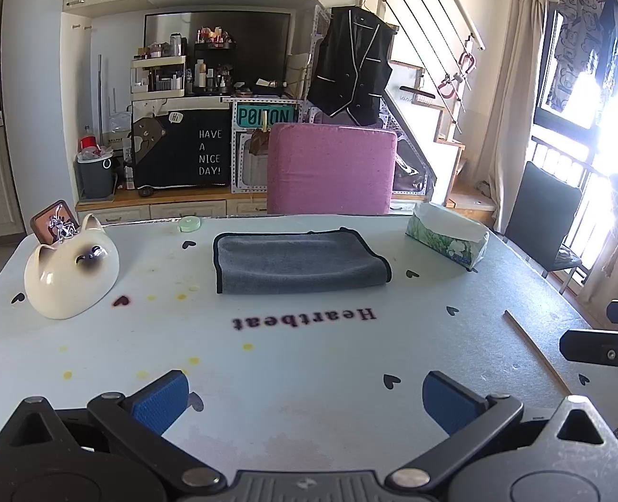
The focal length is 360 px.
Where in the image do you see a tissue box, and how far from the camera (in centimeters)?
(447, 242), 72.5 centimeters

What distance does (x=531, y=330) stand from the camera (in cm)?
55.7

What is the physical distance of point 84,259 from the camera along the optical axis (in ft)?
1.510

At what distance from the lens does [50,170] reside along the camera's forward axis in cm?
171.5

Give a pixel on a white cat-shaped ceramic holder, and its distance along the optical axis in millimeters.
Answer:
(71, 273), 443 millimeters

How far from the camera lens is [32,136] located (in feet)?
5.145

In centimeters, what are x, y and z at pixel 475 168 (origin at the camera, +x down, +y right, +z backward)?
(-80.8, 156.1, -303.4)

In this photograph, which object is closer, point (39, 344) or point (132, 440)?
point (132, 440)

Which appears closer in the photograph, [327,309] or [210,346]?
[210,346]

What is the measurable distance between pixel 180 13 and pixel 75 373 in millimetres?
2343

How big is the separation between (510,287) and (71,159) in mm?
2285

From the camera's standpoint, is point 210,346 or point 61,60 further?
point 61,60

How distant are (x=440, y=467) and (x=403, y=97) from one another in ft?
7.698

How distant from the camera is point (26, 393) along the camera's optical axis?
1.071 ft

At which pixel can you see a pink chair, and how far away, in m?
(330, 173), 1.982 m

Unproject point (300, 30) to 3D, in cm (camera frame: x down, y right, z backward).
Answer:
(-146.1, -4.8, -201.1)

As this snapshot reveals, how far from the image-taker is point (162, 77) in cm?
180.5

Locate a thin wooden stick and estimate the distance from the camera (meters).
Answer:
[542, 357], 0.492 meters

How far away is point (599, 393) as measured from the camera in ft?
1.377

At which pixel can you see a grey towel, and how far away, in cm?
(297, 262), 64.1 cm

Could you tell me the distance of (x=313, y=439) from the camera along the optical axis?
354mm

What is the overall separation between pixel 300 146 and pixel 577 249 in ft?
7.275
